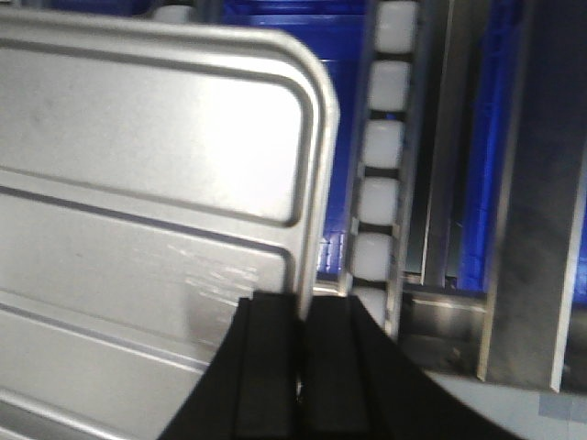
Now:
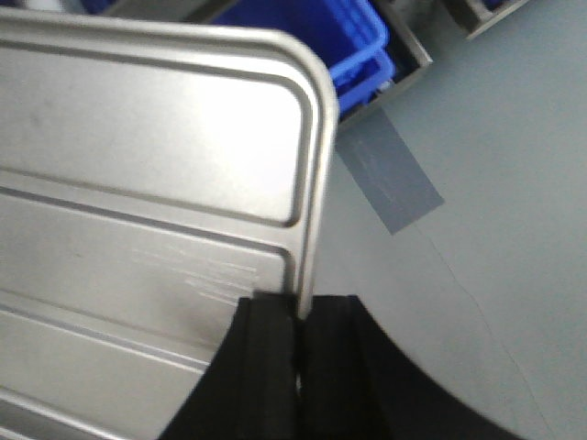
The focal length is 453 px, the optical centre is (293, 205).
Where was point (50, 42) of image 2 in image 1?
[52, 41]
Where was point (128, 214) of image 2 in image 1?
[129, 212]
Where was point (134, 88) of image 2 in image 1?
[135, 86]
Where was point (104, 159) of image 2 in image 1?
[105, 158]
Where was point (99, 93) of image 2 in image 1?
[101, 91]
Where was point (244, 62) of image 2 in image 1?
[245, 61]
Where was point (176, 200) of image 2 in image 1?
[177, 198]
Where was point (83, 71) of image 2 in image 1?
[85, 70]
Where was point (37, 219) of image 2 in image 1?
[38, 217]
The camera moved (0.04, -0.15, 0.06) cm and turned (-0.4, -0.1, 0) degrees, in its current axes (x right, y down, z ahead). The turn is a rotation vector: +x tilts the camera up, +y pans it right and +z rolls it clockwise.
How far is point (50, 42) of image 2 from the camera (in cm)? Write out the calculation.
Same point in image 1: (52, 41)
Lens distortion: small
Corrected for the turn = (52, 41) rotated by (0.4, 0.1, 0) degrees = (52, 38)
Parallax in y = 38 - 42 = -4 px, too small to triangulate
Depth ≈ 12.9 cm
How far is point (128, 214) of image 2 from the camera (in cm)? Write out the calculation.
Same point in image 1: (129, 212)
Lens distortion: small
Corrected for the turn = (129, 212) rotated by (0.4, 0.1, 0) degrees = (130, 209)
Parallax in y = 209 - 214 = -5 px, too small to triangulate
Depth ≈ 13.6 cm
